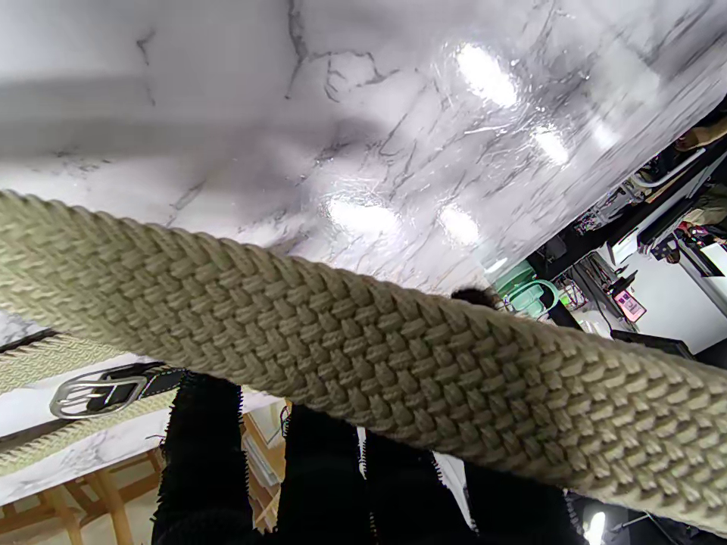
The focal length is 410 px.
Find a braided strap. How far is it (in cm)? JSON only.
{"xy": [395, 372], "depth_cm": 8.0}
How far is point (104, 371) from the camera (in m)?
0.236
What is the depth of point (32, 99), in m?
0.106
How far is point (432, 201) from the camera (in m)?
0.312
